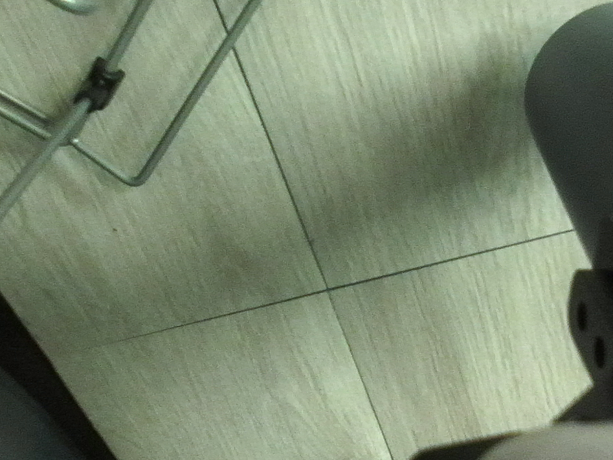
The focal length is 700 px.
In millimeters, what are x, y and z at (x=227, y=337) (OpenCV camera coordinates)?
(-40, 56, 365)

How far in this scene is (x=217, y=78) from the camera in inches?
11.69

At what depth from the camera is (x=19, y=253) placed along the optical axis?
1.136 ft

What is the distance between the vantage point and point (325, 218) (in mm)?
327

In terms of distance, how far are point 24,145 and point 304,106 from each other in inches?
4.84

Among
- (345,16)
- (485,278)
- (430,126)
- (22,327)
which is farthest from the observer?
(22,327)

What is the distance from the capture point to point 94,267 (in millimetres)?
347

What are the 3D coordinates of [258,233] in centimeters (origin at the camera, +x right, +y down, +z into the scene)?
(-2.2, 0.2, 33.2)

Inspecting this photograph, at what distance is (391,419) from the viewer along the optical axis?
39.0 centimetres

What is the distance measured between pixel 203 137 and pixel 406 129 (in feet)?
0.288

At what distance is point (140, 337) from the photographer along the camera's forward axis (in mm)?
369

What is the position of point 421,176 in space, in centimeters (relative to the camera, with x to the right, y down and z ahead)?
(5.2, -2.4, 31.3)

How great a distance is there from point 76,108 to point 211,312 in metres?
0.117

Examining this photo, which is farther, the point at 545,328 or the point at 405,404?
the point at 405,404

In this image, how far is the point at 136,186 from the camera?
325 millimetres

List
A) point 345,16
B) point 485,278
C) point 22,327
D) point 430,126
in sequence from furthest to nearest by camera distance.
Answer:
point 22,327
point 485,278
point 430,126
point 345,16

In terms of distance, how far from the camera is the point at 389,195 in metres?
0.319

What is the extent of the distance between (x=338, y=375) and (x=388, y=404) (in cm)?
3.5

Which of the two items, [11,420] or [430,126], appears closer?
[430,126]

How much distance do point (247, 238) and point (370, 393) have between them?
116 millimetres

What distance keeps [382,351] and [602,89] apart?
8.47 inches

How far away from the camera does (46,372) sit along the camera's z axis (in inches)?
15.14
